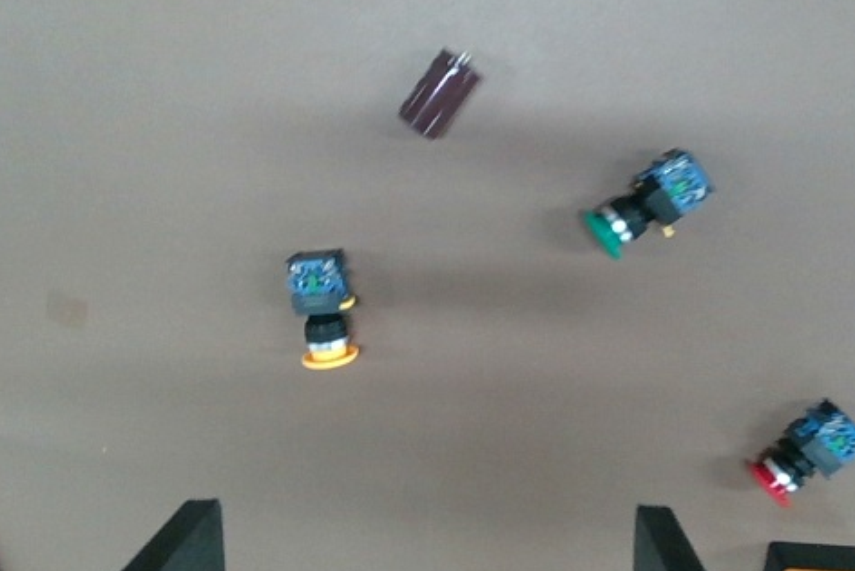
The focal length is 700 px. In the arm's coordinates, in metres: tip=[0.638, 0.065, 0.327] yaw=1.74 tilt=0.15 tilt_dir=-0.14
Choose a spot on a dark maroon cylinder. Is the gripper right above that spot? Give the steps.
Dark maroon cylinder: pixel (442, 89)
Where the gripper would land: (481, 228)
Offset right in the image ≈ -0.023 m
Offset up in the image ≈ 0.093 m
Image right, in the arm's axes = (cos(yaw), sin(yaw)) = (cos(1.74), sin(1.74)) = (-0.168, 0.986)
Image up, in the arm's axes = (-sin(yaw), cos(yaw)) = (-0.986, -0.168)
Move = offset right × image right + offset up × image up = -0.023 × (-0.168, 0.986) + 0.093 × (-0.986, -0.168) = (-0.088, -0.038) m
Goal = tip + move = (0.638, 0.065) + (-0.088, -0.038) = (0.550, 0.027) m
Length of the move = √((-0.088)² + (-0.038)²) = 0.096 m
Lined up (within 0.02 m)? 0.096 ≥ 0.02, so no
